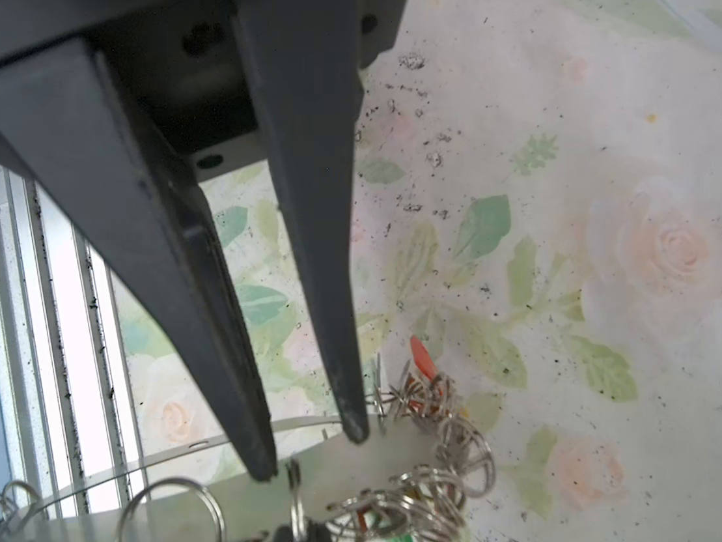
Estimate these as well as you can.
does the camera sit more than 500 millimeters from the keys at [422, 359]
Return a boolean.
false
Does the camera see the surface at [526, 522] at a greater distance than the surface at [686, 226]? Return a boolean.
false
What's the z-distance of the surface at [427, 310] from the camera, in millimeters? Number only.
304
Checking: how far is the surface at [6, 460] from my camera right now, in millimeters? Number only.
259
